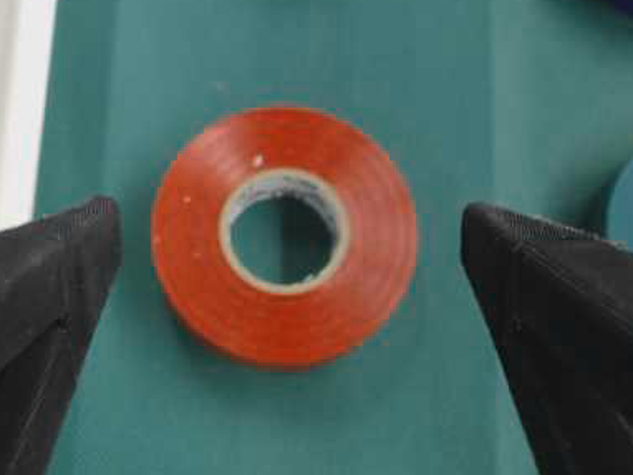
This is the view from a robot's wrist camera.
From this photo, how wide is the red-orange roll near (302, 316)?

Maybe 7.5 centimeters.

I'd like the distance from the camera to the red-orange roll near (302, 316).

The red-orange roll near (302, 316) sits about 28.7 centimeters away.

